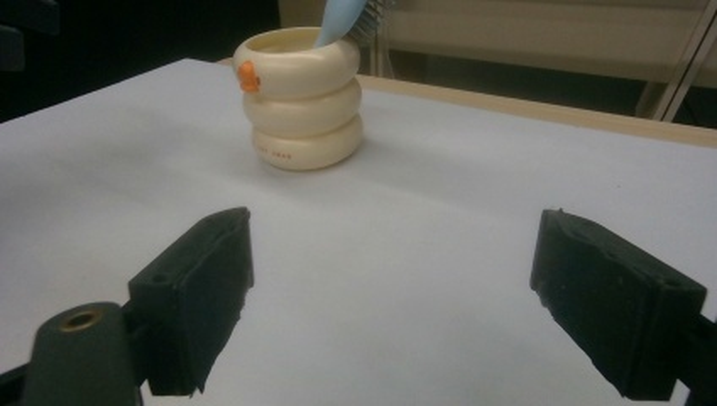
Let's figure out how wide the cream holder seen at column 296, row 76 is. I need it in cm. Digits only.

9.6

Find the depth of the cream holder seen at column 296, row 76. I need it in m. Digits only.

0.270

